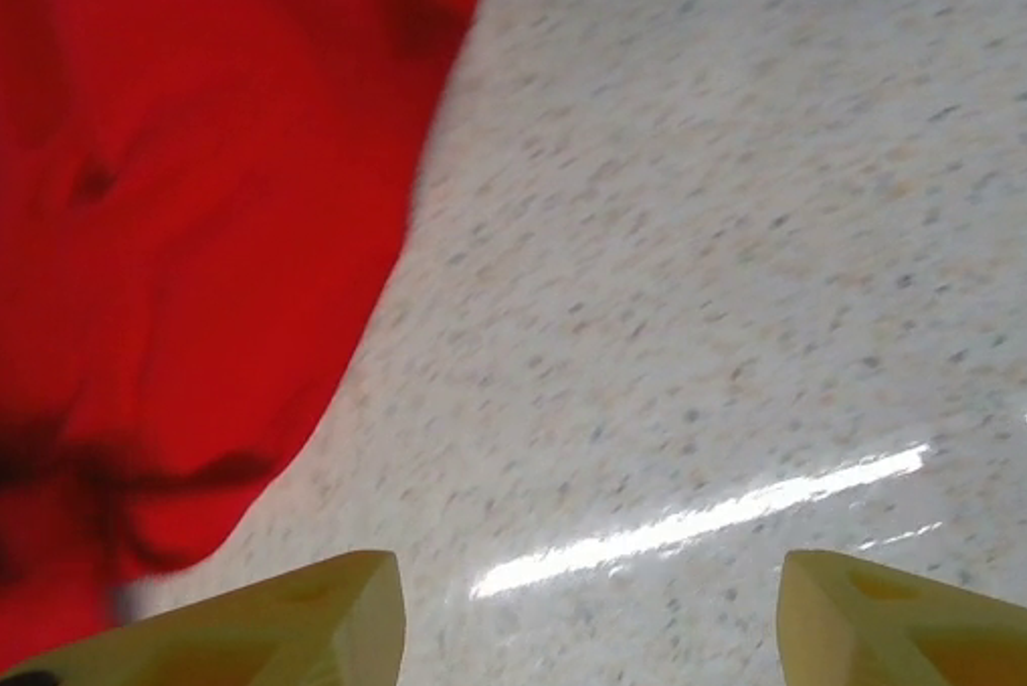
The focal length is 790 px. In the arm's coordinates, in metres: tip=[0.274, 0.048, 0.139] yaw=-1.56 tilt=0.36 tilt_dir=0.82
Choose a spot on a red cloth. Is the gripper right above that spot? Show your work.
Red cloth: at (199, 5)
Going straight down, the gripper lands at: (710, 323)
Offset right in the image ≈ -0.120 m
Offset up in the image ≈ 0.083 m
Image right, in the arm's axes = (cos(yaw), sin(yaw)) = (cos(-1.56), sin(-1.56)) = (0.011, -1.000)
Image up, in the arm's axes = (-sin(yaw), cos(yaw)) = (1.000, 0.011)
Move = offset right × image right + offset up × image up = -0.120 × (0.011, -1.000) + 0.083 × (1.000, 0.011) = (0.082, 0.121) m
Goal = tip + move = (0.274, 0.048) + (0.082, 0.121) = (0.356, 0.169) m
Length of the move = √(0.082² + 0.121²) = 0.146 m
Lined up (within 0.02 m)? 0.146 ≥ 0.02, so no
